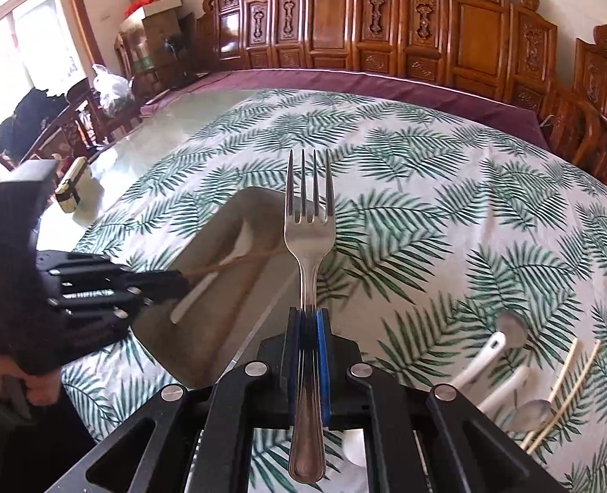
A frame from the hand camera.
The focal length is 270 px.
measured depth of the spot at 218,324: 10.2 inches
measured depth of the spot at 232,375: 2.9 inches
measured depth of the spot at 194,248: 10.5 inches
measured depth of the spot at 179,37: 48.9 inches
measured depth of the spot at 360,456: 6.5 inches
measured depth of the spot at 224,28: 49.7 inches
